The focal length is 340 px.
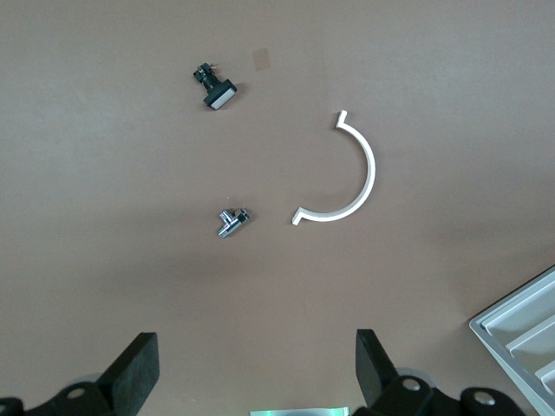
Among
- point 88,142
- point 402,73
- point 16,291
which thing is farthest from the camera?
point 16,291

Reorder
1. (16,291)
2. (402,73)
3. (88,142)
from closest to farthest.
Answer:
(402,73) → (88,142) → (16,291)

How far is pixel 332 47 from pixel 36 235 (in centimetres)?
59.8

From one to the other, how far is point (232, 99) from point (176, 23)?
0.140 metres

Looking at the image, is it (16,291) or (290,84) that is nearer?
(290,84)

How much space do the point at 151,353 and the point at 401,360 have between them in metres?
0.590

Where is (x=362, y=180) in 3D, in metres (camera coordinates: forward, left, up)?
(0.549, -0.134, 0.051)

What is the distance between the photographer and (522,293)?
557 millimetres

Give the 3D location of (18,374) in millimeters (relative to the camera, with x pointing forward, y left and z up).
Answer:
(661, 517, -323)

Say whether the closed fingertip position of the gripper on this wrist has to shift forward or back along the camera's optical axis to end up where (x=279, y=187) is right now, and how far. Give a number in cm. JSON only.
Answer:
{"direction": "forward", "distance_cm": 39.4}

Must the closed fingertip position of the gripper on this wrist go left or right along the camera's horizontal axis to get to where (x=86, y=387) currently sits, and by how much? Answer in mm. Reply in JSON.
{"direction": "left", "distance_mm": 52}

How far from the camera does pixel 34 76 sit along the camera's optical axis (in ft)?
1.759

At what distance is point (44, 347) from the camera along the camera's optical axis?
645 millimetres

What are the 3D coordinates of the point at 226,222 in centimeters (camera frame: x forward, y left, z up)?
(55.9, 8.9, -1.8)

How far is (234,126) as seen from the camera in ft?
1.771

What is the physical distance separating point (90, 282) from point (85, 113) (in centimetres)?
30.1

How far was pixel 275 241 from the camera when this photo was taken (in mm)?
578

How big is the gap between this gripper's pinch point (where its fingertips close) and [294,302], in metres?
0.450

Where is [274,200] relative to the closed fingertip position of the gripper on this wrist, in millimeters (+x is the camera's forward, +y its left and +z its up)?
(398, -1, 81)

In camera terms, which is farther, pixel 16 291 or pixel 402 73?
pixel 16 291

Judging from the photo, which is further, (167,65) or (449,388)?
(449,388)

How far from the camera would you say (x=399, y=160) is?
0.540 metres

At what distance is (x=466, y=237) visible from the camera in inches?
22.13

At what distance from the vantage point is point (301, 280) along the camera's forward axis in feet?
1.942

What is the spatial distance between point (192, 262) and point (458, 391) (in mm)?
552

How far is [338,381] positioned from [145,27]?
696 mm

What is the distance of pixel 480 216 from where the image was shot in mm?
553
